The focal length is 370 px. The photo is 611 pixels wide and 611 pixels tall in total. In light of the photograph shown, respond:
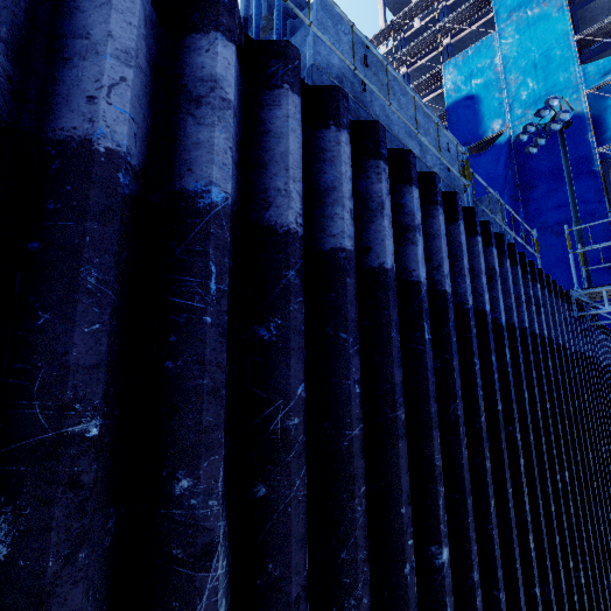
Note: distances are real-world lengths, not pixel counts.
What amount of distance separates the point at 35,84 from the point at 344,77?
143 inches

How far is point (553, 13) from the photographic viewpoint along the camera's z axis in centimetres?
2640

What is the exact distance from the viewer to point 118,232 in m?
1.36

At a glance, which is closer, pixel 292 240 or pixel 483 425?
pixel 292 240

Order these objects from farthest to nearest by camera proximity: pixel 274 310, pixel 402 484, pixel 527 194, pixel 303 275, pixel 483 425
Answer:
1. pixel 527 194
2. pixel 483 425
3. pixel 402 484
4. pixel 303 275
5. pixel 274 310

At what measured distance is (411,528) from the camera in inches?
94.8

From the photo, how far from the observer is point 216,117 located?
1810mm

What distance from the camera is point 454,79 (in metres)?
30.5

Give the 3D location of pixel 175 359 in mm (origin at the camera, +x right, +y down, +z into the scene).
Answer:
(-544, 226, 1511)

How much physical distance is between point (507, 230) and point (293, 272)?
6350 mm

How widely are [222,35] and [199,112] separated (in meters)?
0.48

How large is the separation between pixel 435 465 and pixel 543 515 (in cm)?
306

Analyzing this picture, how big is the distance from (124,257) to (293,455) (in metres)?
1.18

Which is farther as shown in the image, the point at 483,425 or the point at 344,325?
the point at 483,425

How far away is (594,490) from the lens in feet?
22.3

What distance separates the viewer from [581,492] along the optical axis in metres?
6.11

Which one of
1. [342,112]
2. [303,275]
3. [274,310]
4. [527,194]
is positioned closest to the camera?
[274,310]

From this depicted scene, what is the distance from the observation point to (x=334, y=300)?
233cm

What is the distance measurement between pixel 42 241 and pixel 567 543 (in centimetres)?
656

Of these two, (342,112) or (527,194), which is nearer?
(342,112)

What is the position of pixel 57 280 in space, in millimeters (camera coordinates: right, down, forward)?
(-844, -85, 1217)

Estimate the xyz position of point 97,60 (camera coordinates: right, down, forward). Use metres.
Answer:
(-0.81, -0.96, 1.44)

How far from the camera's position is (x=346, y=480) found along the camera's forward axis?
6.83 ft
